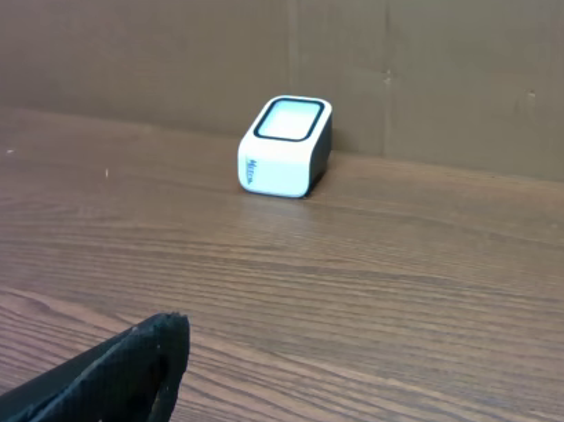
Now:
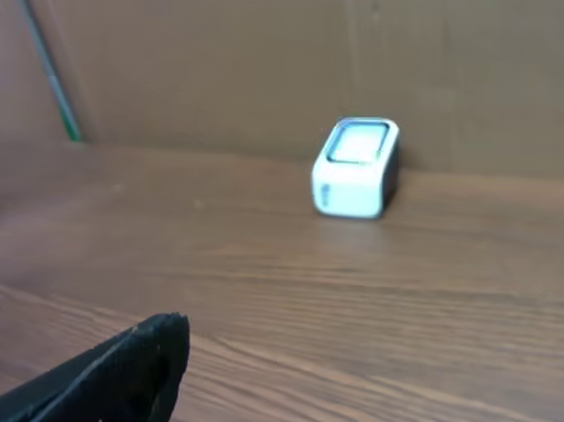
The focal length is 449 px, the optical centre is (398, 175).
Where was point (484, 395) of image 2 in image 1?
[401, 373]
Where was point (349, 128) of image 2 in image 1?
[281, 105]
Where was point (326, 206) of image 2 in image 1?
[250, 182]
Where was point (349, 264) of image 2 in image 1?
[271, 242]
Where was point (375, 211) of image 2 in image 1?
[302, 191]
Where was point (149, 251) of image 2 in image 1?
[43, 221]
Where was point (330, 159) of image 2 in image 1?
[258, 134]
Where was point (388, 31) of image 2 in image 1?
[328, 7]
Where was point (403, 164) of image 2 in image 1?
[334, 146]
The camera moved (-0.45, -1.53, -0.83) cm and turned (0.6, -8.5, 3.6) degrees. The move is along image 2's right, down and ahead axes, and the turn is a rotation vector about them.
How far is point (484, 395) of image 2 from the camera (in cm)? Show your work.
In image 1: (401, 373)
Lens distortion: small
Corrected for the turn = (401, 373) rotated by (-0.6, 8.5, -3.6) degrees = (481, 379)
Shift in y = 379 - 395 = -16 px
Pixels from centre = 379 - 175 = 204 px
Depth = (focal length * move down - pixels from centre * move ahead) / shift = (449 * (-1.53) - 204 * (-0.83)) / (-16) = (-686.97 - (-169.32)) / (-16) = -517.65 / (-16) = 32.4 cm
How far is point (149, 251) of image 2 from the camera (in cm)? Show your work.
In image 1: (43, 221)
Lens distortion: small
Corrected for the turn = (43, 221) rotated by (-0.6, 8.5, -3.6) degrees = (143, 239)
Shift in y = 239 - 251 = -12 px
Pixels from centre = 239 - 175 = 64 px
Depth = (focal length * move down - pixels from centre * move ahead) / shift = (449 * (-1.53) - 64 * (-0.83)) / (-12) = (-686.97 - (-53.12)) / (-12) = -633.85 / (-12) = 52.8 cm
